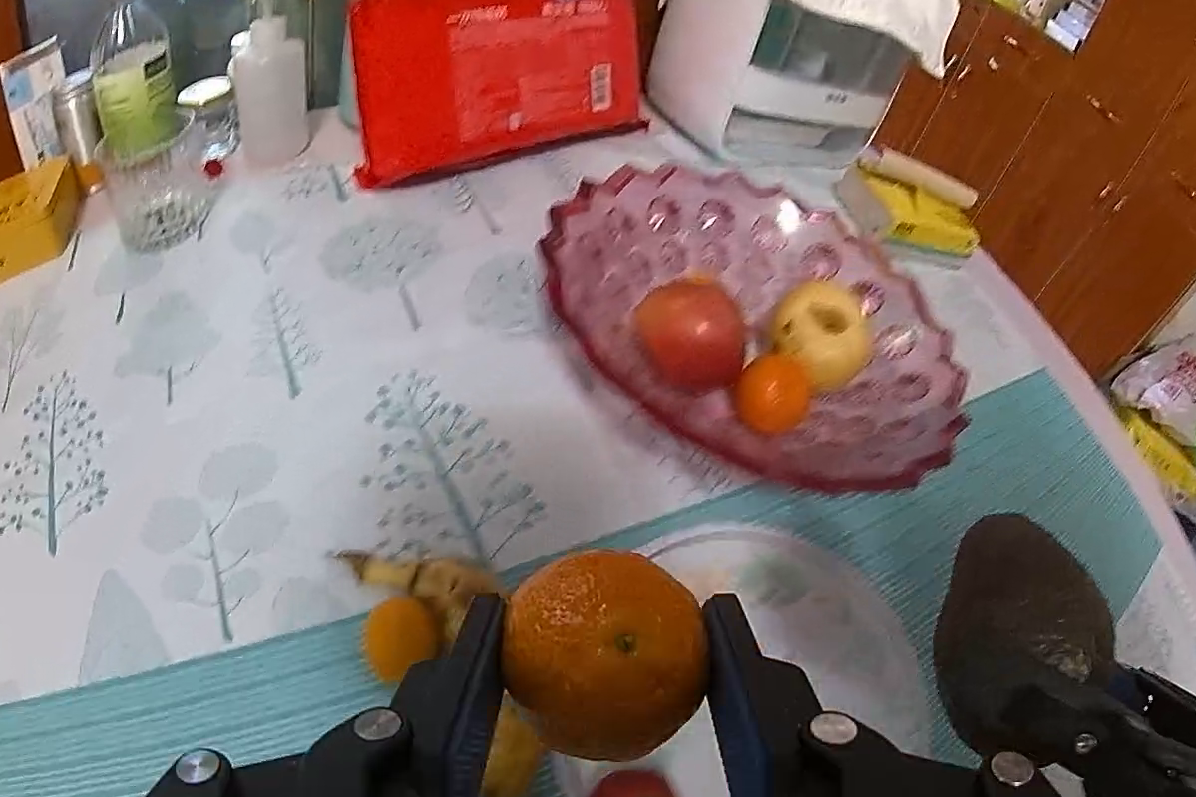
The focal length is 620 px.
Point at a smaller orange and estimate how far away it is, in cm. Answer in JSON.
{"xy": [773, 386], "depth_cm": 33.7}
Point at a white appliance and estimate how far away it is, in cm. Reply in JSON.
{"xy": [795, 26], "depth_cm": 44.3}
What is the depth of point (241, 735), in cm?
21.1
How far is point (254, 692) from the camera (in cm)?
22.4
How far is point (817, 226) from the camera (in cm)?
42.0
